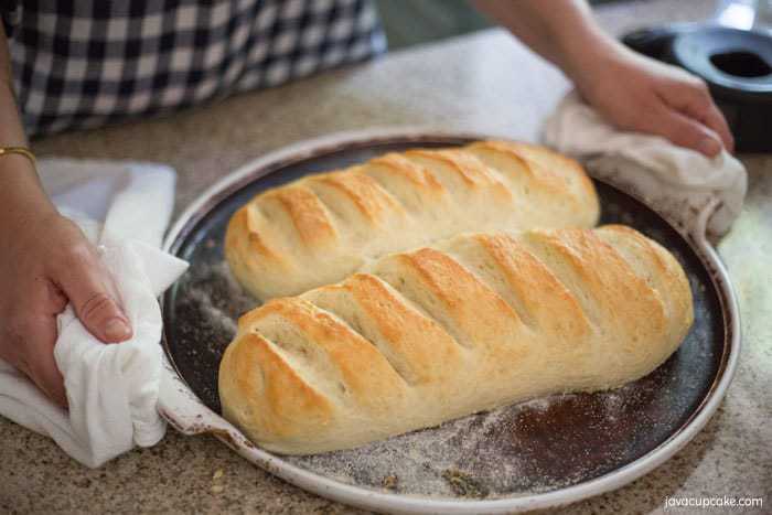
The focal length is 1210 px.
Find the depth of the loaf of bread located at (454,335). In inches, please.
Approximately 28.9 in.
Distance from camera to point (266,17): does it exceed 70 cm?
Yes.
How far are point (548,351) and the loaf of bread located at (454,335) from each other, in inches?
Approximately 2.3 in.
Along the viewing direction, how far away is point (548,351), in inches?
Approximately 28.9 in.
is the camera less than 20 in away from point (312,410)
No.
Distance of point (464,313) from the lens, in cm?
Approximately 73.1 cm.
